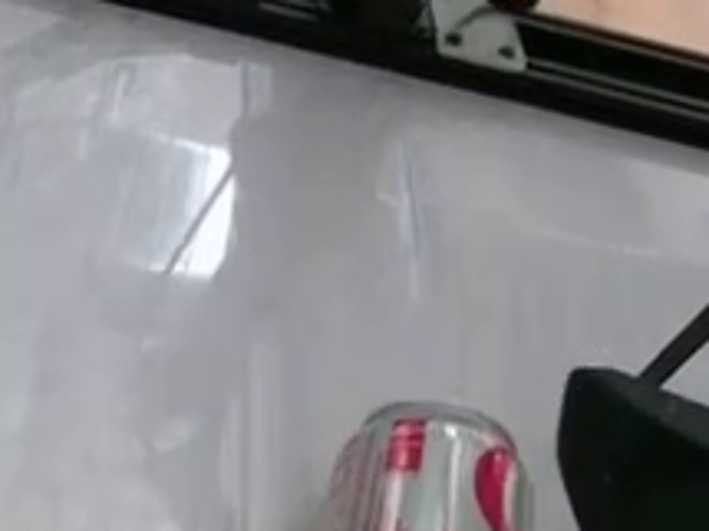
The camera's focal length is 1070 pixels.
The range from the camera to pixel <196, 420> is 40.5 cm.
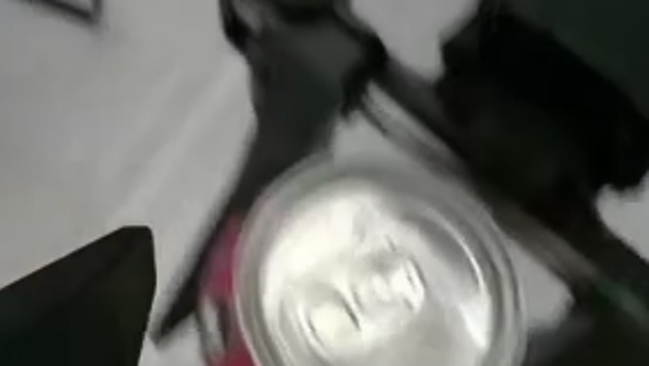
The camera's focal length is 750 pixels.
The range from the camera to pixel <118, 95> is 37.3 cm.
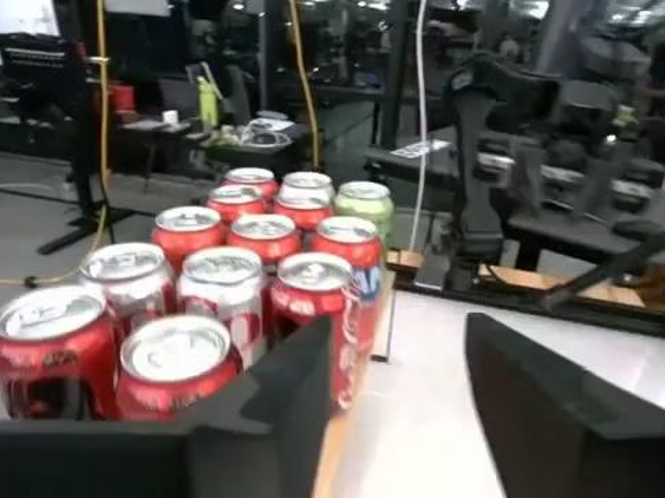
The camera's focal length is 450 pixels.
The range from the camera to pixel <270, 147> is 206.2 cm.
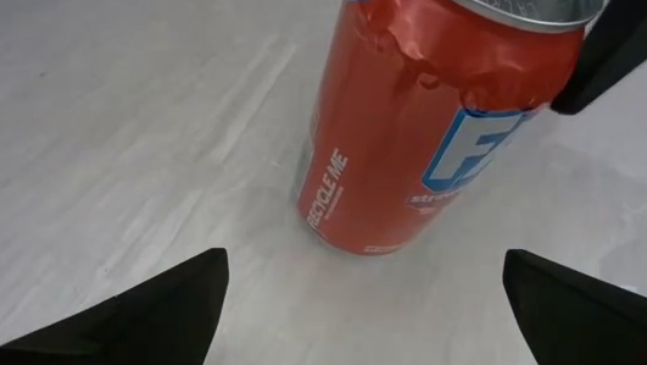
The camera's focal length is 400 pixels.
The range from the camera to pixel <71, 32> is 21.7 cm.
